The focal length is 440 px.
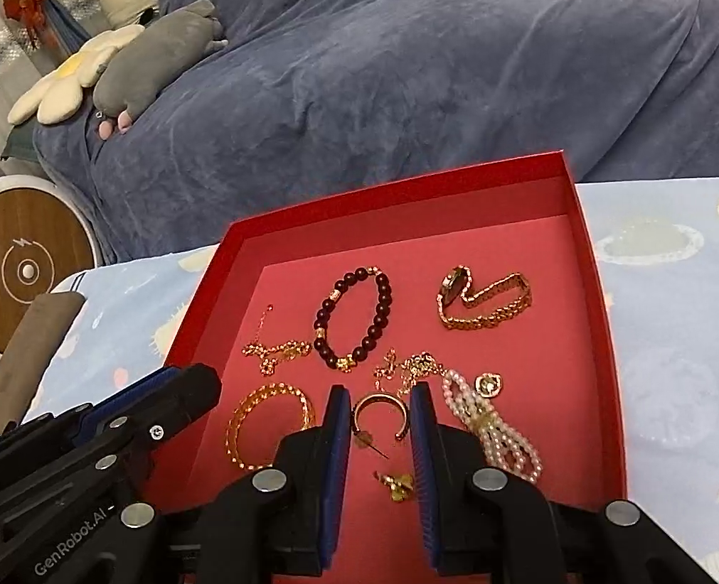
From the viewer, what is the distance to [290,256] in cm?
33.3

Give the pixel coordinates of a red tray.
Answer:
(599, 334)

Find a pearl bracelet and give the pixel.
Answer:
[492,426]

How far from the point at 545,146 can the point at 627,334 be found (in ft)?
1.691

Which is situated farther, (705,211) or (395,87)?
(395,87)

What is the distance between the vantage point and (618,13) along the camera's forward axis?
462 millimetres

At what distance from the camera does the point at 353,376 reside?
0.249 meters

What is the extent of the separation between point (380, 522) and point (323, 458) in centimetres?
12.6

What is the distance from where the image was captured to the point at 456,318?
23.8 cm

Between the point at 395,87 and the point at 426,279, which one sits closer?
the point at 426,279

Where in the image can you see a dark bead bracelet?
[353, 327]

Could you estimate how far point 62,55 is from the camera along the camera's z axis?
118.3cm

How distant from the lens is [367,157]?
746mm

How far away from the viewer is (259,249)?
0.333m

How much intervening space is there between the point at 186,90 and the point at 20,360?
0.727m

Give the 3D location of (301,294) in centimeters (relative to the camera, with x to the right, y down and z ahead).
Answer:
(-4.1, 0.2, 31.0)

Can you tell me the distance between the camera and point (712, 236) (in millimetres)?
198

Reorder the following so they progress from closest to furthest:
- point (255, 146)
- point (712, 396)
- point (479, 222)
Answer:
point (712, 396), point (479, 222), point (255, 146)

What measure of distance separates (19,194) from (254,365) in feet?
3.498

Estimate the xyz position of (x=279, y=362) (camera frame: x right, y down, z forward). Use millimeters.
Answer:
(-52, 46, 278)
